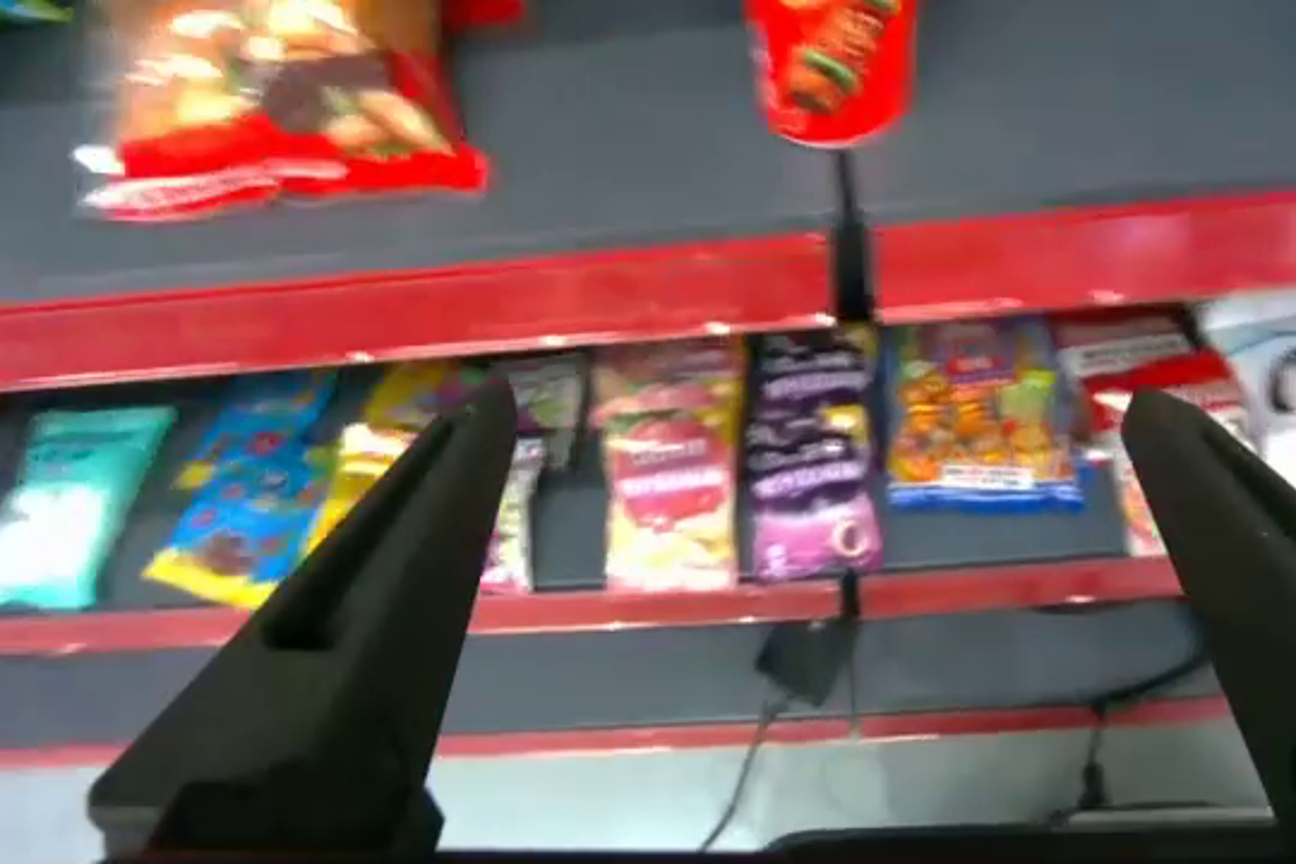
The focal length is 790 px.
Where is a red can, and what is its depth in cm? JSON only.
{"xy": [834, 44], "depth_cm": 29.5}
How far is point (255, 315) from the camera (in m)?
0.35
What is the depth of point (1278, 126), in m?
0.32
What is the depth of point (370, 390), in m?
0.81
